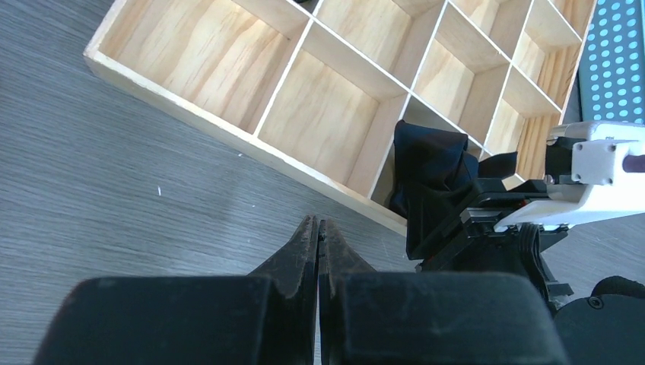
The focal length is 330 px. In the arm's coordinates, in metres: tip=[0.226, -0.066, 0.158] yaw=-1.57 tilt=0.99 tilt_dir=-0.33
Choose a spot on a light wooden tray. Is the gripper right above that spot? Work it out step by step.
Light wooden tray: pixel (297, 80)
Going straight down, the gripper lands at: (242, 211)
Gap right in the picture ≈ 0.046 m
Gap up in the picture ≈ 0.119 m
Picture right, in the arm's axes = (cos(yaw), sin(yaw)) = (cos(-1.57), sin(-1.57)) = (0.001, -1.000)
Picture up, in the arm's axes = (-sin(yaw), cos(yaw)) = (1.000, 0.001)
Move = gap right × picture right + gap up × picture up = 0.046 × (0.001, -1.000) + 0.119 × (1.000, 0.001) = (0.119, -0.046) m
Goal = tip + move = (0.226, -0.066) + (0.119, -0.046) = (0.345, -0.112) m
Length of the move = √(0.119² + (-0.046)²) = 0.128 m
Lined up (within 0.02 m)? 0.128 ≥ 0.02, so no
